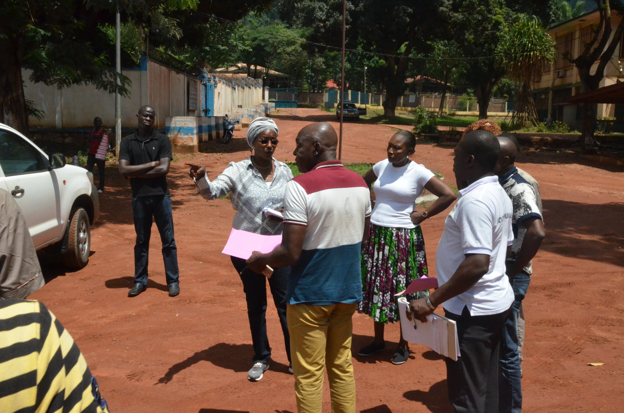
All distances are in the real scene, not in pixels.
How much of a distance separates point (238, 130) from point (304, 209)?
24723 mm

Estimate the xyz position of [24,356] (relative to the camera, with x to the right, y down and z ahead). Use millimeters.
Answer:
(-647, 338, 1246)

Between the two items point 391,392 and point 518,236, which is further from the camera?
point 391,392

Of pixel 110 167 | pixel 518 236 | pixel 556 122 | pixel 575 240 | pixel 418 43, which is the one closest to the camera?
pixel 518 236

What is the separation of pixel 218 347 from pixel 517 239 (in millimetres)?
2652

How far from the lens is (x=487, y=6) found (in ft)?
104

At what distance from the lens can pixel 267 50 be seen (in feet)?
180

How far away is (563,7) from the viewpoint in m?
50.0

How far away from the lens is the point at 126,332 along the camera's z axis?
497 centimetres

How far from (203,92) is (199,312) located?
845 inches

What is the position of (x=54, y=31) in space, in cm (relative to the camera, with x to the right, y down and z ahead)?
(-484, -328, 1039)

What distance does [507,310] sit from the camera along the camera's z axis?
2756 mm

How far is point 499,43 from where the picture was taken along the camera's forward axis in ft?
97.6

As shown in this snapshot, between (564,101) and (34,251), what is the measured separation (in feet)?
71.9

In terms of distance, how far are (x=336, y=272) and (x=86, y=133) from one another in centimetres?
1597

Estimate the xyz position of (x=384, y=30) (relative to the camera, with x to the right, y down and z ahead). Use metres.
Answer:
(4.51, -10.99, 34.62)

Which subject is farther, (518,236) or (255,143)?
(255,143)

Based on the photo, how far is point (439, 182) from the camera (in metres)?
4.38

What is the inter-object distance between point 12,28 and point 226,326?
293 inches

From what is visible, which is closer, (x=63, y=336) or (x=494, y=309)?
(x=63, y=336)

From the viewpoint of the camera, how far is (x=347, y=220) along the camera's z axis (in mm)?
2869

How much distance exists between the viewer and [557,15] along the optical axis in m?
45.1

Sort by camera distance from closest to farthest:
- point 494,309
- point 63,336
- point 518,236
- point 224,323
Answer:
1. point 63,336
2. point 494,309
3. point 518,236
4. point 224,323
